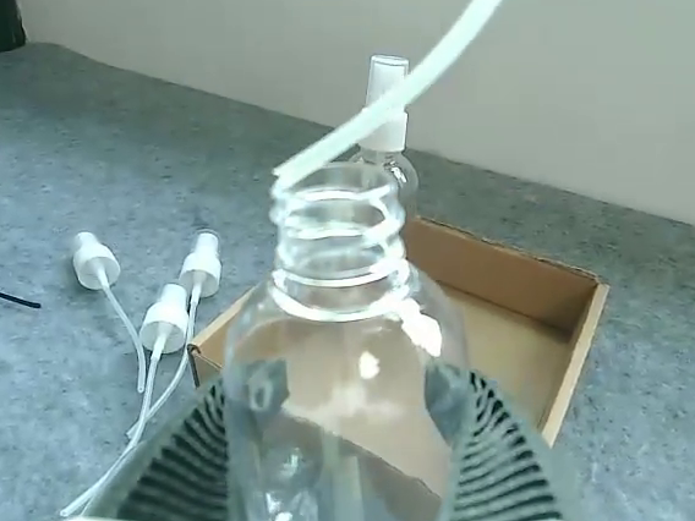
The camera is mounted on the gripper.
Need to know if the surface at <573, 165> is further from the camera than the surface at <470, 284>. yes
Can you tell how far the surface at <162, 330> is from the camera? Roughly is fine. 29 cm
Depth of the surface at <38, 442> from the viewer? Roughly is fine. 25 cm
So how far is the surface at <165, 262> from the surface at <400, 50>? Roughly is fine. 26 cm
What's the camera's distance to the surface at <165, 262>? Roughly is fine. 36 cm
